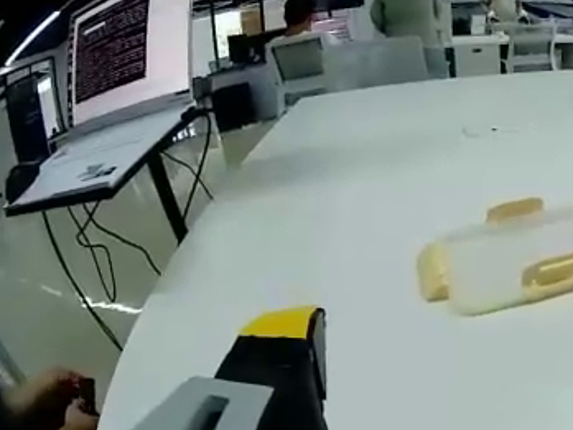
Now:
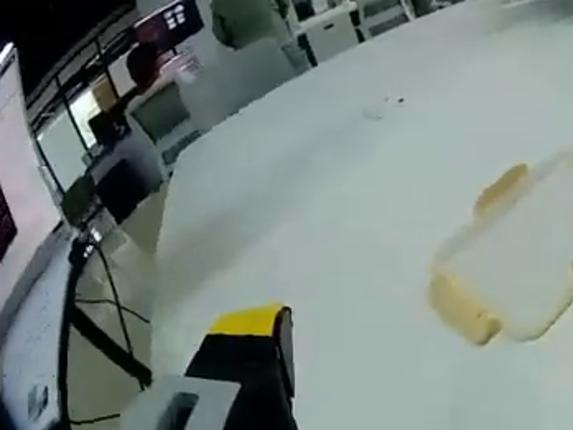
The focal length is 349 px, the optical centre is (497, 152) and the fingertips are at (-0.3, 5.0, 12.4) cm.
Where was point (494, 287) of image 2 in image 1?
[466, 272]
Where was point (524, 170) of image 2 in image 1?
[539, 205]
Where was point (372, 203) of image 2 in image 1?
[427, 190]
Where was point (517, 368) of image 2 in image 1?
[445, 328]
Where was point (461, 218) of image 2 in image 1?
[477, 219]
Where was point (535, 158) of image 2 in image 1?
[554, 202]
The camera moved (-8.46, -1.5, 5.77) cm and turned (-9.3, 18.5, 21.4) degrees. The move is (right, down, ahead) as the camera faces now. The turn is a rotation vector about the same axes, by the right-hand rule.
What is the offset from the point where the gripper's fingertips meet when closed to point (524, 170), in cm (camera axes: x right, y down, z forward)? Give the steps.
Same point in image 1: (539, 205)
Lens distortion: small
Without the rotation = (539, 205) rotated by (9.3, -18.5, -21.4) degrees = (434, 151)
Parallax in x = 434 − 524 = -90 px
Pixels from centre = 434 − 497 = -63 px
Depth = (focal length × move right − pixels from centre × move ahead) / parallax = (349 × (-8.46) − (-63) × 5.77) / (-90) = (-2952.54 − (-363.51)) / (-90) = -2589.03 / (-90) = 28.8 cm
Right of the camera = (x − centre x) × depth / focal length = (524 − 497) × 28.8 / 349 = 2.2 cm
Down from the camera = (y − centre y) × depth / focal length = (170 − 152) × 28.8 / 349 = 1.5 cm
From the fingertips = (right, down, depth) − fingertips = (2.2, 1.5, 28.8) − (-0.3, 5.0, 12.4) = (2.5, -3.5, 16.4) cm
Between the fingers? no
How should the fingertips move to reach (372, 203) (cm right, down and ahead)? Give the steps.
Same point in image 1: (427, 190)
Lens distortion: too large to triangulate
Depth by eye ≈ 34.5 cm
Right of the camera ≈ -13.0 cm
Down from the camera ≈ 5.3 cm
From the fingertips = (right, down, depth) − fingertips = (-13.0, 5.3, 34.5) − (-0.3, 5.0, 12.4) = (-12.7, 0.3, 22.1) cm
Between the fingers? no
